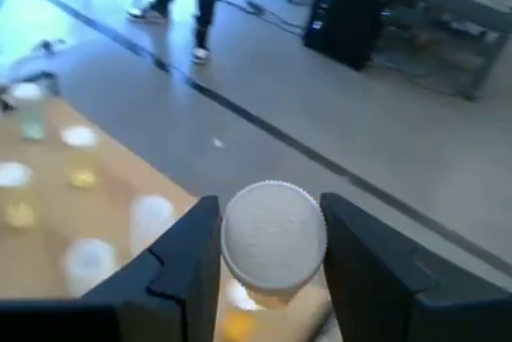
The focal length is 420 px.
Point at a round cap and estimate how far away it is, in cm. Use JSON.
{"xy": [272, 235], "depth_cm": 9.9}
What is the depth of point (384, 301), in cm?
6.7
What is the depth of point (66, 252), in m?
0.35
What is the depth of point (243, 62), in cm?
259.6
